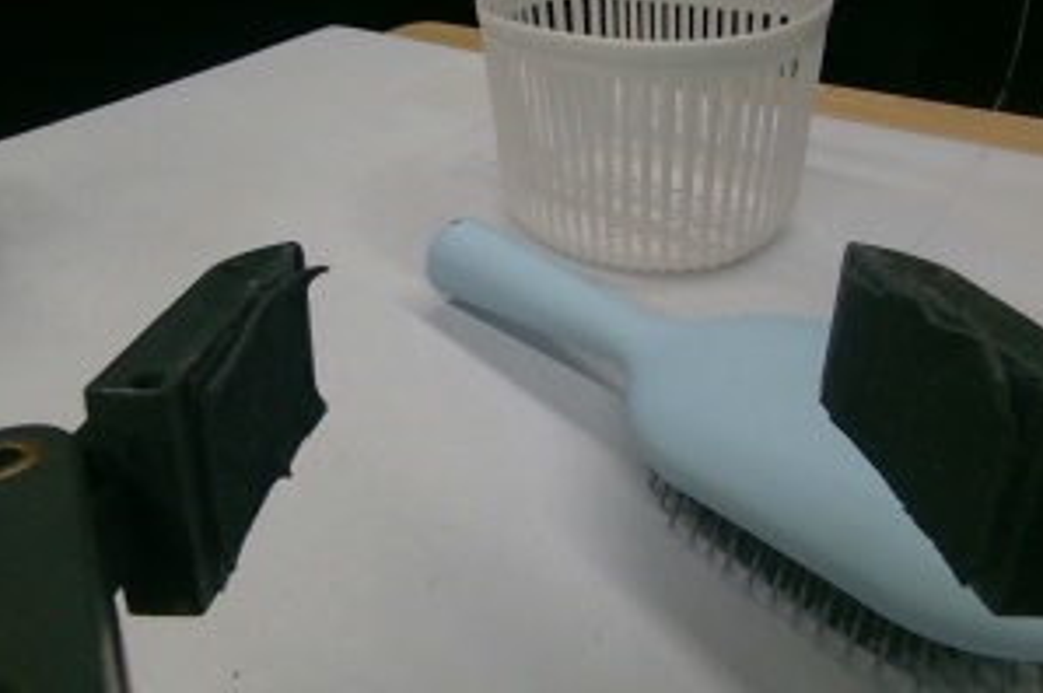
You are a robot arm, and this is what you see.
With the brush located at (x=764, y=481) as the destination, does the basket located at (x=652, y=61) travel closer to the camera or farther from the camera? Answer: closer
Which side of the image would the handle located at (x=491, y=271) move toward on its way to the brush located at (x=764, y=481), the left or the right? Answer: right
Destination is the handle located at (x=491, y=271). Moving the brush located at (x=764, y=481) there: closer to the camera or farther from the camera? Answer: farther
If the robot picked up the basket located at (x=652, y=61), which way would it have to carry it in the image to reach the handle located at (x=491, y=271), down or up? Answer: down
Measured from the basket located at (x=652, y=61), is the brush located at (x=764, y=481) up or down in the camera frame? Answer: down
